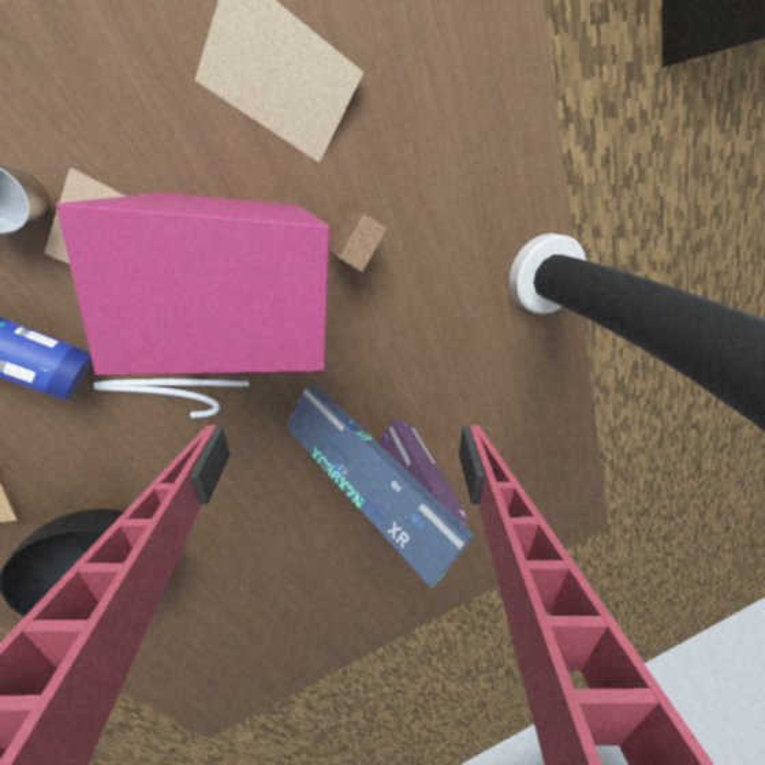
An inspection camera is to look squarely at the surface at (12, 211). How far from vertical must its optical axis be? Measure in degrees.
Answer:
0
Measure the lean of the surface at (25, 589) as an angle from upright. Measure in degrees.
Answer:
13
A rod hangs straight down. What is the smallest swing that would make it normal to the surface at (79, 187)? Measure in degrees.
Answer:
0
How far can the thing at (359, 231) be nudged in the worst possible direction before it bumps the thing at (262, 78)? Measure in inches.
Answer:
2
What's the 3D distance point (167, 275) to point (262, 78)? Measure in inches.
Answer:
9
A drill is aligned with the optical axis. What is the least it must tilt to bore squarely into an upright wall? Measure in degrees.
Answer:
60
